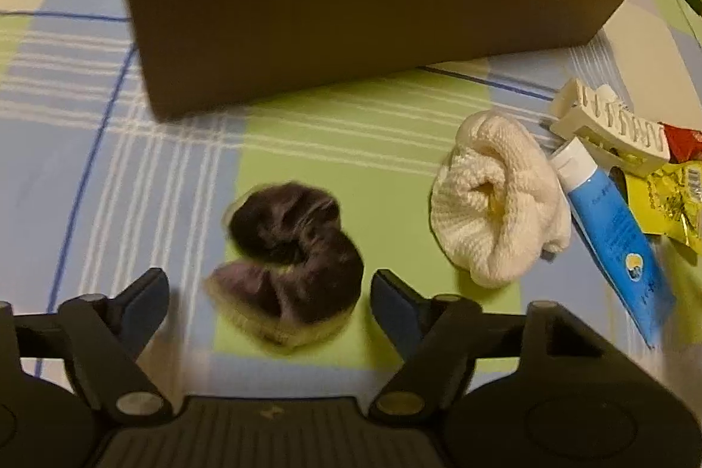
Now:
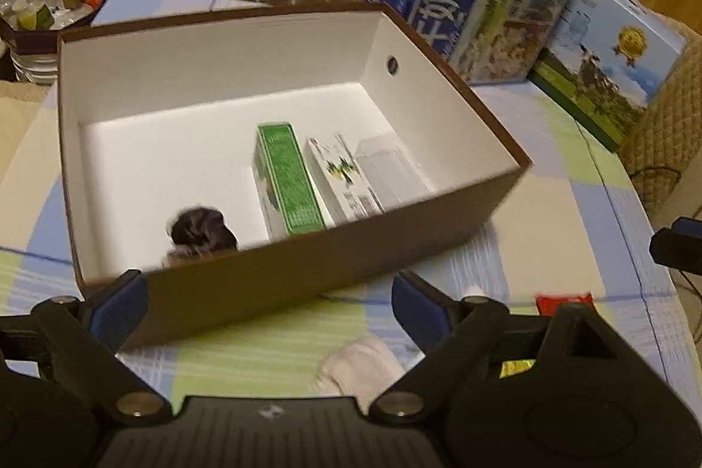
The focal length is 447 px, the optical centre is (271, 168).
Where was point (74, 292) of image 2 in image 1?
[98, 50]
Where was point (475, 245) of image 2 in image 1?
[592, 49]
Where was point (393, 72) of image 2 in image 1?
out of view
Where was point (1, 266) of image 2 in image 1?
[4, 32]
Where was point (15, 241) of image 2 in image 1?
[26, 3]
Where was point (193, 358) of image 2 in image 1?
[269, 128]
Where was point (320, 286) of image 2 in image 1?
[444, 39]
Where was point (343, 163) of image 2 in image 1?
out of view
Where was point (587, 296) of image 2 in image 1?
out of view
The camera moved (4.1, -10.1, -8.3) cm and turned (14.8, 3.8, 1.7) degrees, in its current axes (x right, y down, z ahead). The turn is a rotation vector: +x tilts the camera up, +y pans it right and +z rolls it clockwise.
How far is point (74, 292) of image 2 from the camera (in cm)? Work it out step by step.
Match in image 1: (98, 50)
Lens distortion: too large to triangulate
Depth by eye ~ 32.0 cm
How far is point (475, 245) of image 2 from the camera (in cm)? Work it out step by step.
Match in image 1: (592, 49)
Lens distortion: too large to triangulate
Depth by eye ~ 40.3 cm
